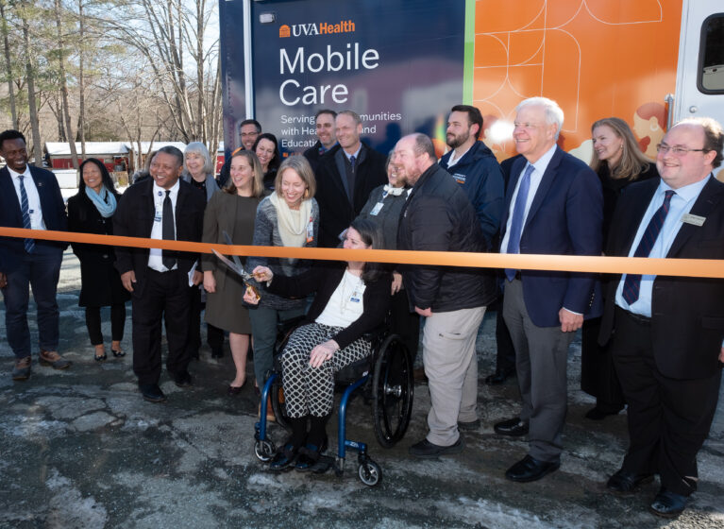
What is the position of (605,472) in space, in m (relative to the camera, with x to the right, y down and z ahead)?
(1.37, 1.17, 3.18)

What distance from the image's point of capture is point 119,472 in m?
3.15

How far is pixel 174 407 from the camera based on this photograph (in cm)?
405

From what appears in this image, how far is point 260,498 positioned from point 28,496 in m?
1.20

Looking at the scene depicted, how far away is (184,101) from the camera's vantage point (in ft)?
59.6

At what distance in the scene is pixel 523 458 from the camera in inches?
126

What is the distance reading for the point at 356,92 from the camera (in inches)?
195

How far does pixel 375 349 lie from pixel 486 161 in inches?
62.8

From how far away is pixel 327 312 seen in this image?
345cm

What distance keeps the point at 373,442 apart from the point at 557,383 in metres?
1.20

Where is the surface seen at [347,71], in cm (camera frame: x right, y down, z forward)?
(-12, -170, 496)

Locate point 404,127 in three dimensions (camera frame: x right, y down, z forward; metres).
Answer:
(0.37, -1.18, 4.86)

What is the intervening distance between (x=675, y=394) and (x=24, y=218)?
185 inches

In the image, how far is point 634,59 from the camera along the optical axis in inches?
164

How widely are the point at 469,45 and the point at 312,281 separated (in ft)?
8.01

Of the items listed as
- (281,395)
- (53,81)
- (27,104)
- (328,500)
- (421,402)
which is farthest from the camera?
(27,104)

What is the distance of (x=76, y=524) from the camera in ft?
8.82

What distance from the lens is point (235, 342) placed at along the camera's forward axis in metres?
4.29

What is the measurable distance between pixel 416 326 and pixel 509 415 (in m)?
1.01

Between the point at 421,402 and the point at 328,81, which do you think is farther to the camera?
the point at 328,81

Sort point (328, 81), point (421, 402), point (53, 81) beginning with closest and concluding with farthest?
1. point (421, 402)
2. point (328, 81)
3. point (53, 81)

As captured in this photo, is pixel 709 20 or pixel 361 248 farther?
pixel 709 20

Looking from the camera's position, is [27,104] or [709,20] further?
[27,104]
